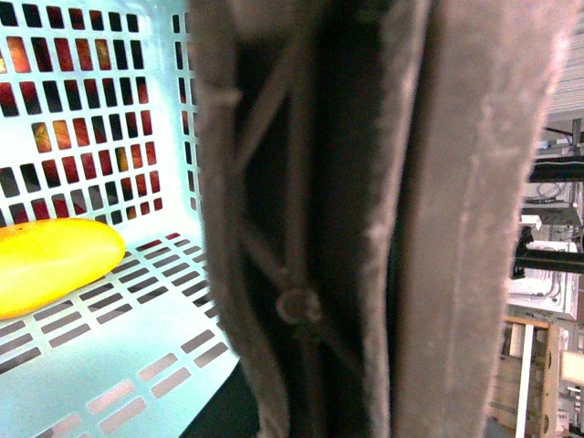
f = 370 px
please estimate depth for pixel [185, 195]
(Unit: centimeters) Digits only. 34.0
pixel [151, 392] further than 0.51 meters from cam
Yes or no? No.
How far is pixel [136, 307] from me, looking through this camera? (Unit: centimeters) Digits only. 26.2
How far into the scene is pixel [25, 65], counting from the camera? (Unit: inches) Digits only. 9.1
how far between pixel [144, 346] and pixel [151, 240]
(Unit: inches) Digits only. 4.7
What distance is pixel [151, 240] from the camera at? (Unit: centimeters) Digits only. 32.9
